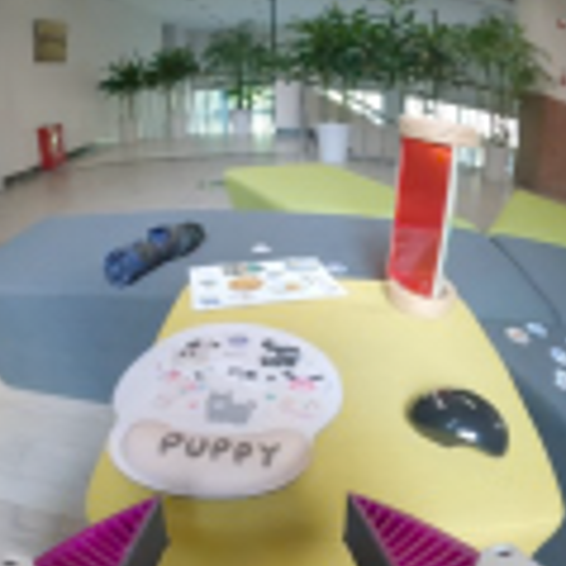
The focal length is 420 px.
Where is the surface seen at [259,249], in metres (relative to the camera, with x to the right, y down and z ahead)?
(-0.050, -0.073, 0.902)

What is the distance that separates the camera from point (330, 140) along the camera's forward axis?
4350mm

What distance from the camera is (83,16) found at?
15.953 ft

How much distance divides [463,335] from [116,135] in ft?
23.435

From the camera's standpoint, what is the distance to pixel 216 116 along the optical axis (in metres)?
6.070

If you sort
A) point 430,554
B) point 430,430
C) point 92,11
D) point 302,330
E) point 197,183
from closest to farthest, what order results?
1. point 430,554
2. point 430,430
3. point 302,330
4. point 197,183
5. point 92,11

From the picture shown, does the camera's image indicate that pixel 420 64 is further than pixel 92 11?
No

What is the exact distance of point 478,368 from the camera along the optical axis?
1.558 ft

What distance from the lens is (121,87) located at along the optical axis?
230.04 inches

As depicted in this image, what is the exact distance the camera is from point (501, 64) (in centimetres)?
348.3

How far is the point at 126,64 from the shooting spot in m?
5.798

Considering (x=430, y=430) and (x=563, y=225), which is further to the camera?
(x=563, y=225)

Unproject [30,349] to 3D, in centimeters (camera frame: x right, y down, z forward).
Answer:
(-60.9, 14.6, 86.8)

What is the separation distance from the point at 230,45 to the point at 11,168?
354.7cm

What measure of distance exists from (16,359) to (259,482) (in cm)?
89.6

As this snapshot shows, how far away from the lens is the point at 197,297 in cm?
62.6

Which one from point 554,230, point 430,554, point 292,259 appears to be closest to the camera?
point 430,554

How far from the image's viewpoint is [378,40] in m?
3.598

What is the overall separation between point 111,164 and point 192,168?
1.320 m

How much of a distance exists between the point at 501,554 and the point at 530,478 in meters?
0.310

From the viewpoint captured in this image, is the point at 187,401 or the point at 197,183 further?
the point at 197,183

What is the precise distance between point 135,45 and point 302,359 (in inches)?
309.46

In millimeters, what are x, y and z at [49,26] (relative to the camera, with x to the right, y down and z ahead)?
(-3060, -3738, 4229)
